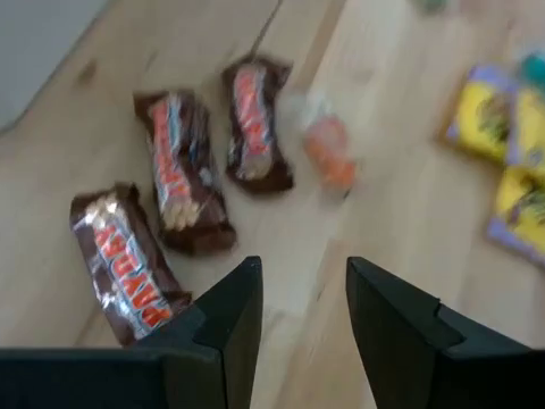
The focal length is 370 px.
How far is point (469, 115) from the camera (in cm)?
24.8
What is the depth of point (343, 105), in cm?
24.6
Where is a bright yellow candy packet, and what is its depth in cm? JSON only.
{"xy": [537, 226], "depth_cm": 23.2}
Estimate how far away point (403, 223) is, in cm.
22.6
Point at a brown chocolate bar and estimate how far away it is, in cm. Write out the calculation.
Pixel: (141, 295)
Edges: (92, 276), (155, 243)
Span in the image = √((155 − 92)² + (276 − 243)²) = 71 px
Actual span ≈ 3.2 cm
Depth = focal length × actual span ÷ span in the image = 370 × 3.2 ÷ 71 = 16.7 cm
